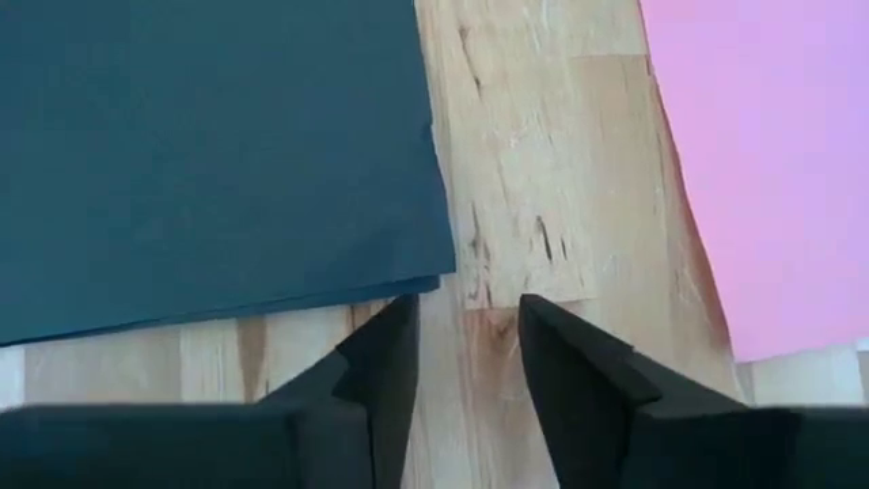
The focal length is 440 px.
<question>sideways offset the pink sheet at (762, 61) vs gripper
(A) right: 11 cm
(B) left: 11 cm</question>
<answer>(A) right: 11 cm</answer>
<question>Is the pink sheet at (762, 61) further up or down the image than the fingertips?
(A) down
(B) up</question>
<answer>(B) up</answer>
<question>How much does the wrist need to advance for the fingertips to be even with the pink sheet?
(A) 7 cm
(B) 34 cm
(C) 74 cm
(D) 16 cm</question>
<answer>(A) 7 cm</answer>
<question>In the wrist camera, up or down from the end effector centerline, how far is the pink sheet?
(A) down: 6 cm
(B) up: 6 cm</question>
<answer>(B) up: 6 cm</answer>
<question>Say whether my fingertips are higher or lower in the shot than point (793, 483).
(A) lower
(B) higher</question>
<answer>(B) higher</answer>
